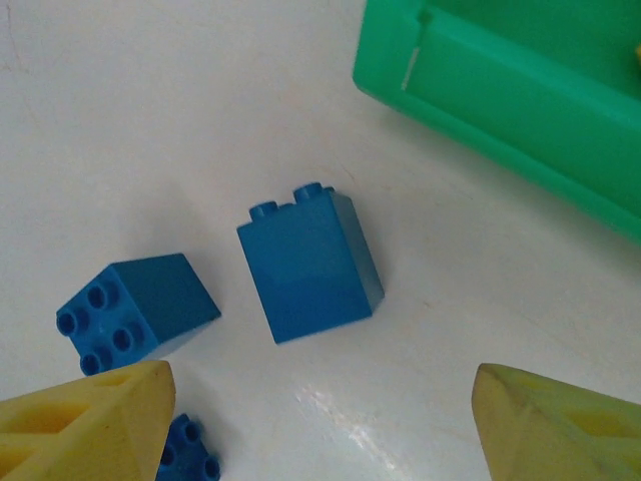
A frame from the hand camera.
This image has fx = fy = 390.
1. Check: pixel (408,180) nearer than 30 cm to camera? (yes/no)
Yes
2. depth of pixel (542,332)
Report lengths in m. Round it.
Close to 0.13 m.
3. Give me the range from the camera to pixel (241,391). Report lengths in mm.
Close to 160 mm.
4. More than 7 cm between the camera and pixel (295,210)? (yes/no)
Yes
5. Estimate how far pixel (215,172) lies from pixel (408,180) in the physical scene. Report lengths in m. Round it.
It's about 0.08 m.
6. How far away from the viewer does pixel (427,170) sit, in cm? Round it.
The camera is 13 cm from pixel (427,170).
